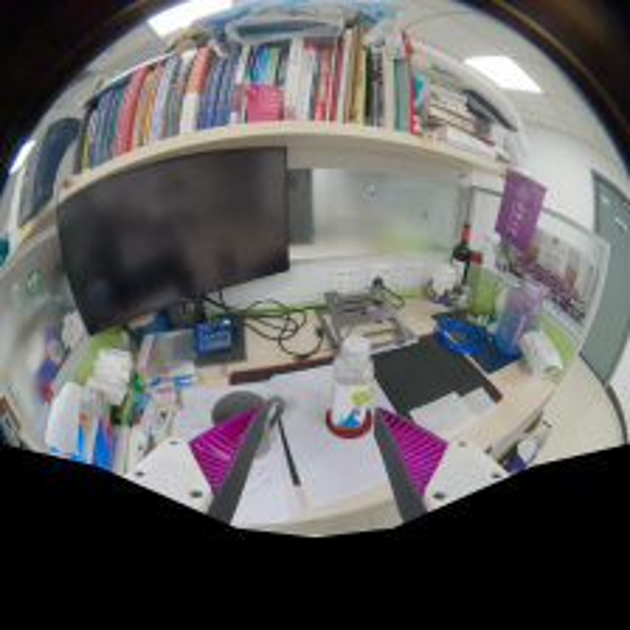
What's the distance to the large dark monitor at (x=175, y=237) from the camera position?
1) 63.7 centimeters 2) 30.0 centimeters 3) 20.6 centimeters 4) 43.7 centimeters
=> 4) 43.7 centimeters
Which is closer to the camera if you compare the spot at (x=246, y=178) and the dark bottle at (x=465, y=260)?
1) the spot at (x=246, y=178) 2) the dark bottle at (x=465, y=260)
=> 1) the spot at (x=246, y=178)
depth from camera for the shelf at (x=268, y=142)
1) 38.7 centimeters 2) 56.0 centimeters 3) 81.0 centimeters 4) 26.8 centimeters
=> 1) 38.7 centimeters
